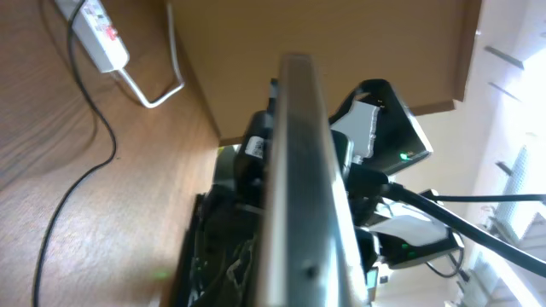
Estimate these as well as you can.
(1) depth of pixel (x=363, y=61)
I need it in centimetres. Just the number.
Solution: 79
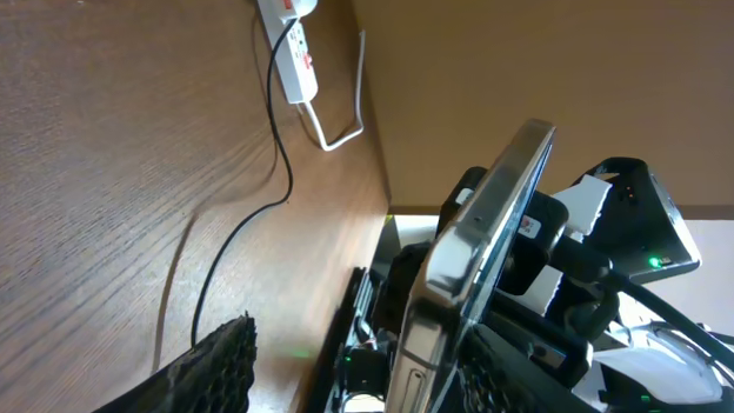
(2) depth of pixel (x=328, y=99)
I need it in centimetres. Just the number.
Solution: 64
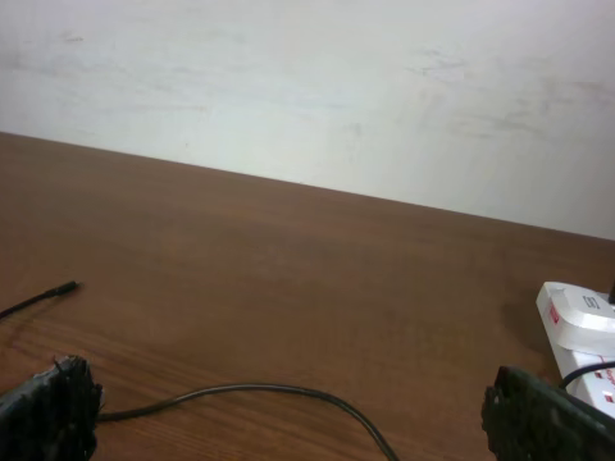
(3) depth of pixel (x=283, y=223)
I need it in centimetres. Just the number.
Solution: 53
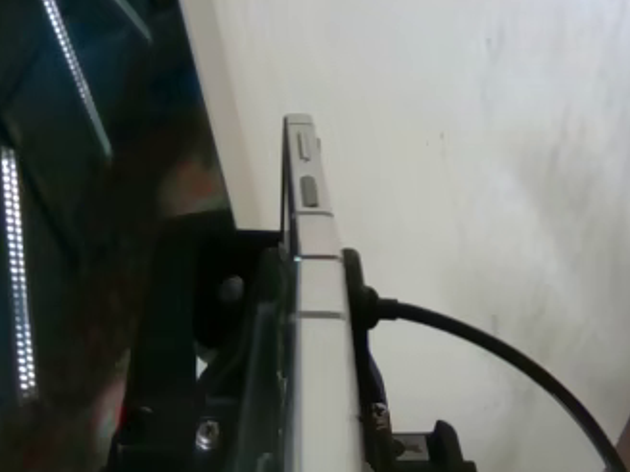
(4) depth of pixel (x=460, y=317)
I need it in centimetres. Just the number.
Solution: 56
